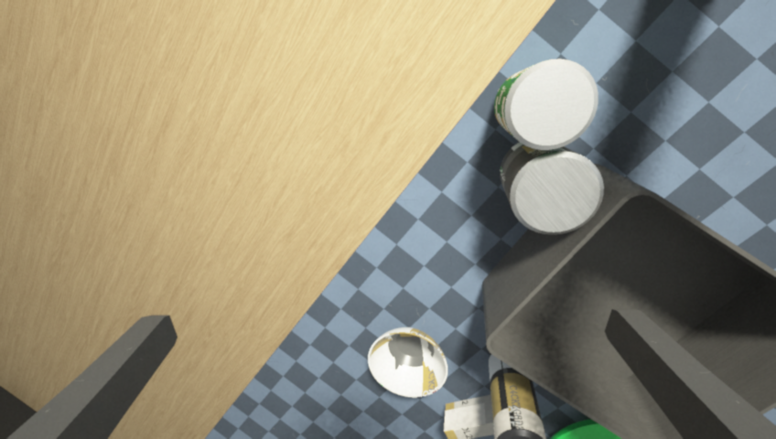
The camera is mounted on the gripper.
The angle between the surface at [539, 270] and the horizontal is 90 deg.
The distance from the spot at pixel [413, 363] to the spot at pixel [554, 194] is 336 millimetres.
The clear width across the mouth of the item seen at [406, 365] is 105 millimetres.
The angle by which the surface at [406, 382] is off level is 61 deg.
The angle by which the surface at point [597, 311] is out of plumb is 90 deg.
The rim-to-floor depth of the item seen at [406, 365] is 45 millimetres.
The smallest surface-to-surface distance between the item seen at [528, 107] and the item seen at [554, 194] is 4 millimetres.
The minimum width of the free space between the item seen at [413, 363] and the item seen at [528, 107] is 267 millimetres.
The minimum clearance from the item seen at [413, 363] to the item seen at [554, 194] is 204 millimetres.
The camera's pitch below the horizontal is 67 deg.
